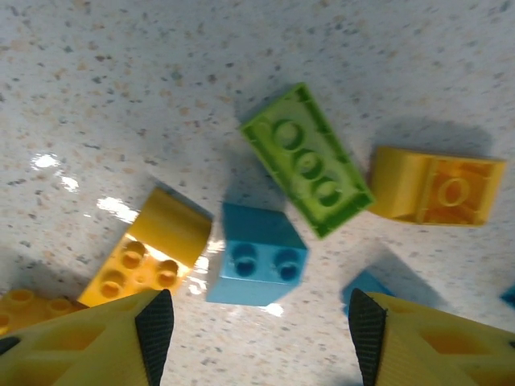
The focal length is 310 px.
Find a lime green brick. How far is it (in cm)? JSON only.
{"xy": [306, 158], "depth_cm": 13.6}
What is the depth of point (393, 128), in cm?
14.8
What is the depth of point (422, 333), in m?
0.066
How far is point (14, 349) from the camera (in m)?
0.059
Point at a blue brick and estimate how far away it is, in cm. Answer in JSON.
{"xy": [257, 256], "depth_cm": 11.3}
